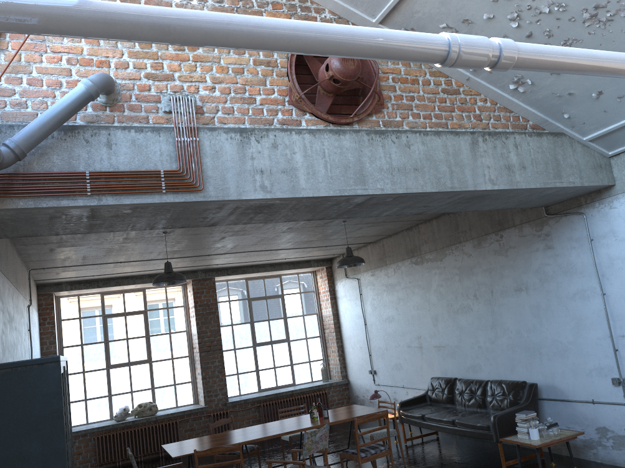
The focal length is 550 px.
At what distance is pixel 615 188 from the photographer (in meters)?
6.72

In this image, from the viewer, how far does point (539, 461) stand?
683 centimetres

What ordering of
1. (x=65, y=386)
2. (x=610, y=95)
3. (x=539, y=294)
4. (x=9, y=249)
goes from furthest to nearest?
(x=539, y=294)
(x=9, y=249)
(x=610, y=95)
(x=65, y=386)

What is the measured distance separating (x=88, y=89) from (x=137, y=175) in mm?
750

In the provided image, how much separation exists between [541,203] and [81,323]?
32.9ft

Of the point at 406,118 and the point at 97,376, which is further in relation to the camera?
the point at 97,376

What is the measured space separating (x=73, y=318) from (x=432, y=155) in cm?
979

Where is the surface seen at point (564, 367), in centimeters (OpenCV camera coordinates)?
(348, 184, 760)

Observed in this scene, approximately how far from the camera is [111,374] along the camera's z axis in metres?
12.5

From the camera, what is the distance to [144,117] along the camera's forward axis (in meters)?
4.76

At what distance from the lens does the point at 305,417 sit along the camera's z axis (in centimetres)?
846

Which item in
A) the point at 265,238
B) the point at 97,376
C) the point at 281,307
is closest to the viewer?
the point at 265,238

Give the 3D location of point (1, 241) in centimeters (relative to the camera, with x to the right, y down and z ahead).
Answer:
(-349, 9, 620)

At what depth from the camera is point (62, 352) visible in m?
12.2

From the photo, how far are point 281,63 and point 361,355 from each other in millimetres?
9026

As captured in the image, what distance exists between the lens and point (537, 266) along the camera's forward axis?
794cm

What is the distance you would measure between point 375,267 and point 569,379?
17.3 feet

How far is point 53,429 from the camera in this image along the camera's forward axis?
3474 mm

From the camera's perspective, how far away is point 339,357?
45.5 feet

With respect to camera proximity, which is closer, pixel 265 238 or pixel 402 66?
pixel 402 66

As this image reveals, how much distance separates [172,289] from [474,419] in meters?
7.97

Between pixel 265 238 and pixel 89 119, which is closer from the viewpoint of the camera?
pixel 89 119

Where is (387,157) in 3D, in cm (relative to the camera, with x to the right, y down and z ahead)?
(75, -77, 551)
